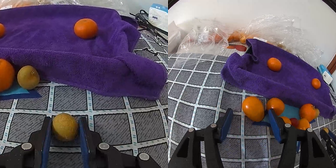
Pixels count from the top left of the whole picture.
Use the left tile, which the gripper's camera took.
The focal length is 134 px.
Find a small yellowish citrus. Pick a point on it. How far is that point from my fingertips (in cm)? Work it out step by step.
Where the fingertips would meet: pixel (66, 123), depth ≈ 12.9 cm
Small yellowish citrus: pixel (64, 127), depth ≈ 10.6 cm
Ahead = object depth − fingertip depth = 10.6 − 12.9 = -2.3 cm
Right of the fingertips ≈ -0.1 cm
Down from the fingertips ≈ -0.4 cm
Distance = √(ahead² + right² + down²) = √((-2.3)² + (-0.1)² + (-0.4)²) = 2.3 cm
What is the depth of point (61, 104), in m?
0.142
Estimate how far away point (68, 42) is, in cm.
21.3
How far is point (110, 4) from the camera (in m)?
0.323
